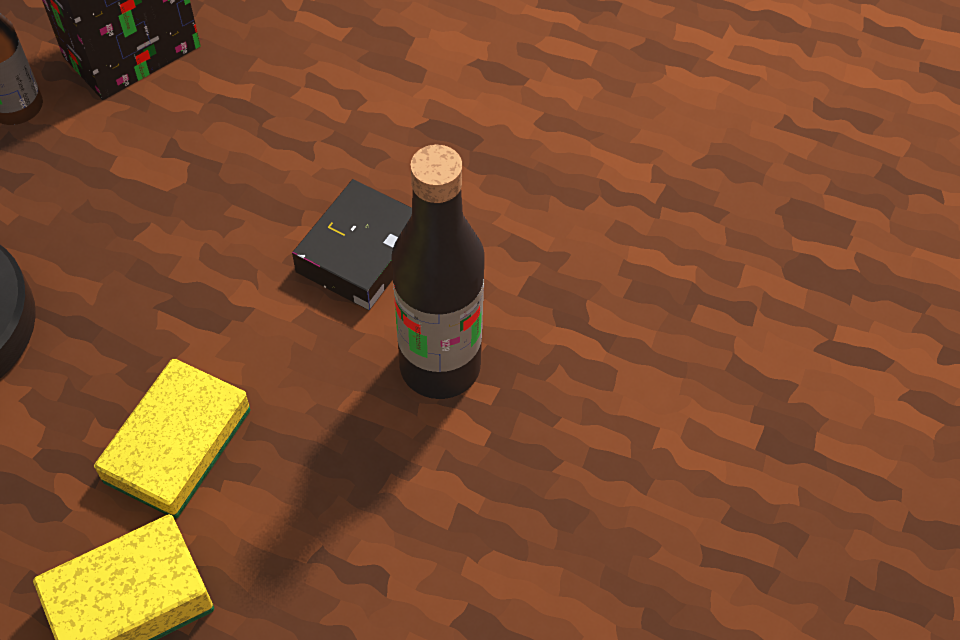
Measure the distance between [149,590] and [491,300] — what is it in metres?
0.330

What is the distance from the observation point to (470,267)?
0.798 meters

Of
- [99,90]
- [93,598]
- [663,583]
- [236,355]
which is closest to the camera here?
[93,598]

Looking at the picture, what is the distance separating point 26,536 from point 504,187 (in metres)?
0.445

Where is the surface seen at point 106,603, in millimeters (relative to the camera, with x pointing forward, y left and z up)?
(792, 234, -178)

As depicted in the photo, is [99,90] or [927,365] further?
[99,90]

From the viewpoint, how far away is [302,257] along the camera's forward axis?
94.7 centimetres

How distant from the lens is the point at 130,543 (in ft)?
2.668

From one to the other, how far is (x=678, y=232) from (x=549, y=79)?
7.37 inches

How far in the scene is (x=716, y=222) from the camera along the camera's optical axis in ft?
3.296

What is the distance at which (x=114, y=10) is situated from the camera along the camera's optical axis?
39.44 inches

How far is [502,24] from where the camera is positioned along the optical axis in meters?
1.116

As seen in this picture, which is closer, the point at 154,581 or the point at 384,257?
the point at 154,581

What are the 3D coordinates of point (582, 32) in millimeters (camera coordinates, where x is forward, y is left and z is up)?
(1112, -90, 253)

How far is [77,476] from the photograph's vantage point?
2.883ft

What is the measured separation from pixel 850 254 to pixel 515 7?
370 millimetres

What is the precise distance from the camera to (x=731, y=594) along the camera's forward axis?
0.842 m

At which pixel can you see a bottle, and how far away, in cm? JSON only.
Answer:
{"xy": [438, 281], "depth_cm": 79.3}
